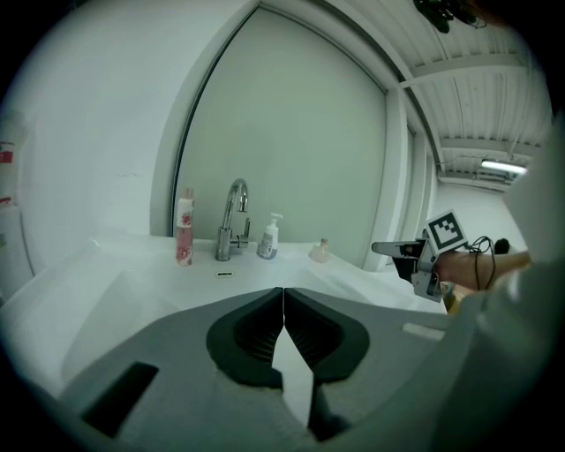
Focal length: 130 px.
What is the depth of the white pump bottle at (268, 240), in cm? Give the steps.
True size ~ 16.5 cm
Edge pixels: (265, 259), (274, 214)
Size in pixels = sqrt((274 - 265)**2 + (259 - 214)**2) = 46 px
Distance from the camera = focal length * true size / size in pixels = 130 * 16.5 / 46 = 46.6 cm
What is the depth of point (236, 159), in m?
0.540
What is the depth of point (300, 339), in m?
0.079
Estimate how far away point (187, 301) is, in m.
0.240
